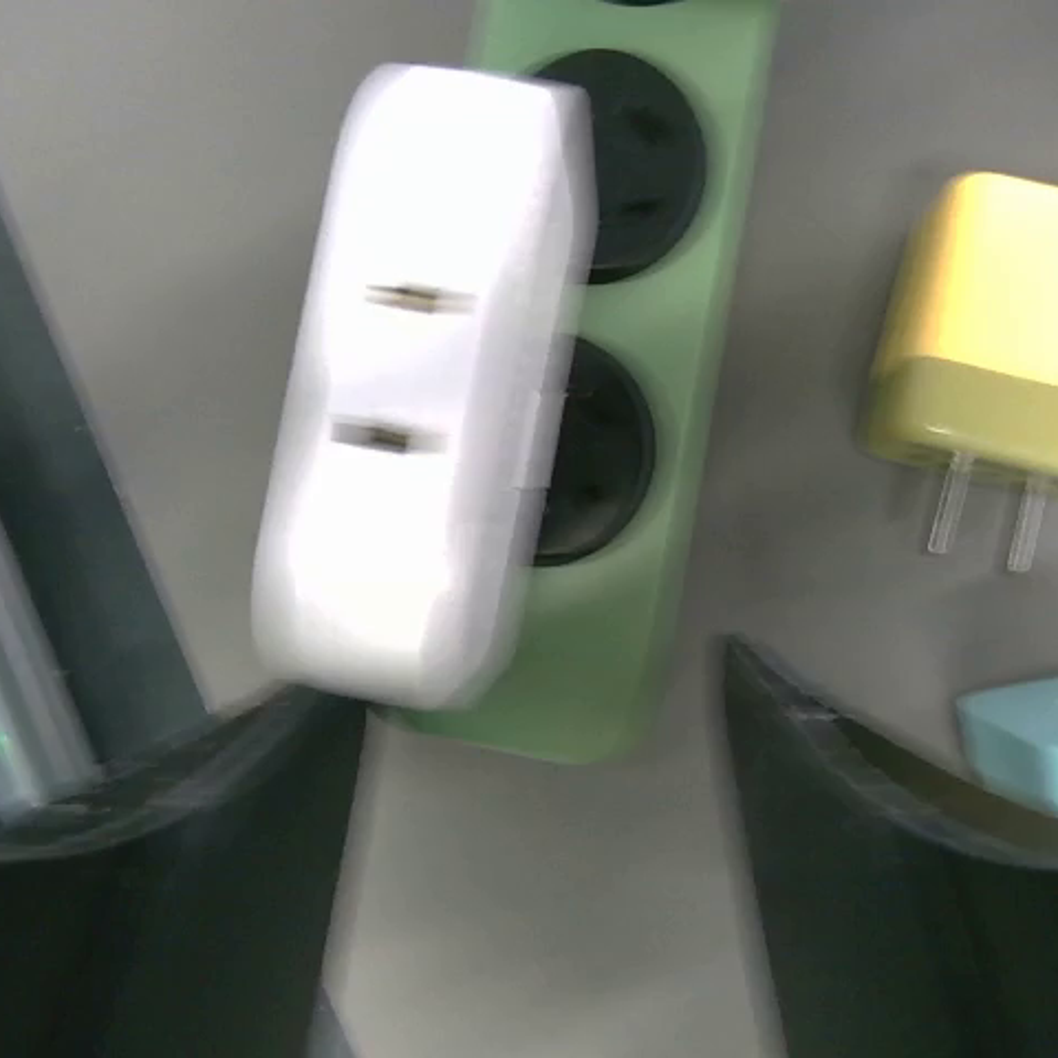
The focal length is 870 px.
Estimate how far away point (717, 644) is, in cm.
16.2
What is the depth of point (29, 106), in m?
0.172
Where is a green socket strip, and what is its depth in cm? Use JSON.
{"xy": [576, 695], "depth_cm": 13.5}
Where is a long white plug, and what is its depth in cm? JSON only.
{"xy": [419, 428], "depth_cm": 7.7}
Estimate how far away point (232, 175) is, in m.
0.169
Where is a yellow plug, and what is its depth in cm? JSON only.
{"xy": [1032, 358], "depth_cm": 13.2}
